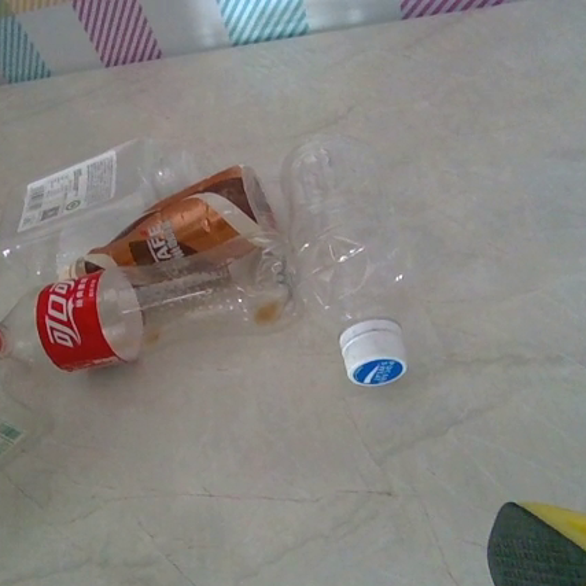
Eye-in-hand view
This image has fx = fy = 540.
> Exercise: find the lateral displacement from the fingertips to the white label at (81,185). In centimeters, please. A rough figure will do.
11 centimeters left
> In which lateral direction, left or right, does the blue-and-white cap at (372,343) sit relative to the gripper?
right
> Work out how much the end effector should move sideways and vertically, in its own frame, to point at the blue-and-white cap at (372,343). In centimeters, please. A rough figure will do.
8 centimeters right; 5 centimeters down
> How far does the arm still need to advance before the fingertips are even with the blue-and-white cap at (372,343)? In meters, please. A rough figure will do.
about 0.17 meters
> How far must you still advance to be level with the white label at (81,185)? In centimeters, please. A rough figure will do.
about 37 centimeters
